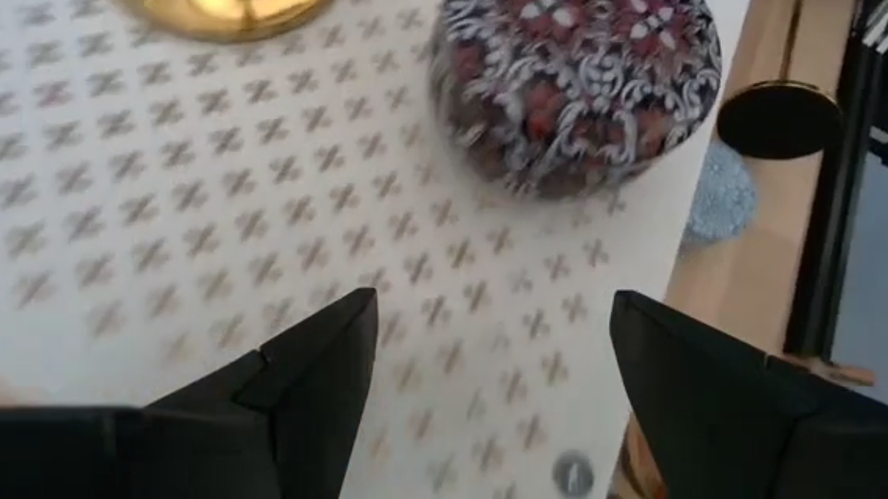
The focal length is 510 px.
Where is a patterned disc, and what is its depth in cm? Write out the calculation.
Pixel: (575, 44)
Endpoints: (433, 67), (719, 67)
Span in pixels = 719 - 433 = 286 px
Real span ≈ 6.1 cm
Depth = focal length · real span / span in pixels = 510 · 6.1 / 286 = 10.9 cm
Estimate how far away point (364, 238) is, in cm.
12.4
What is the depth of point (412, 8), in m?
0.14
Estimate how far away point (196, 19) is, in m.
0.13
